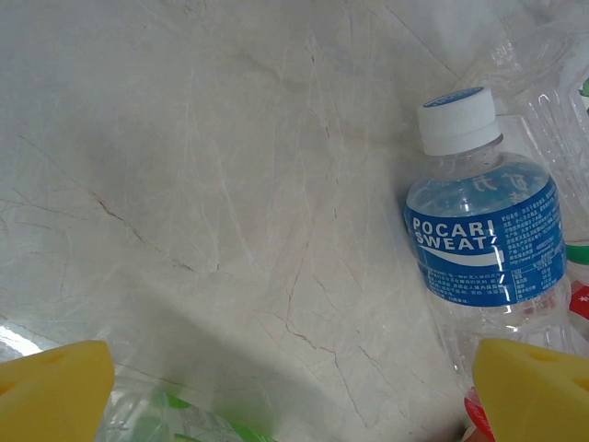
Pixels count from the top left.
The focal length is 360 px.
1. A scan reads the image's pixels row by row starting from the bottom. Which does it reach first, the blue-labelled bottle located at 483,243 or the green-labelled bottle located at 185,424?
The green-labelled bottle
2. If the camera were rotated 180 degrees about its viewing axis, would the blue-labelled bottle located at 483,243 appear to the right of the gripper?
No
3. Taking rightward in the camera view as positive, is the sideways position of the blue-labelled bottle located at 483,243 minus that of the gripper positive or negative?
Positive
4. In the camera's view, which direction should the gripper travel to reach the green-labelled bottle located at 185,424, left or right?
Left
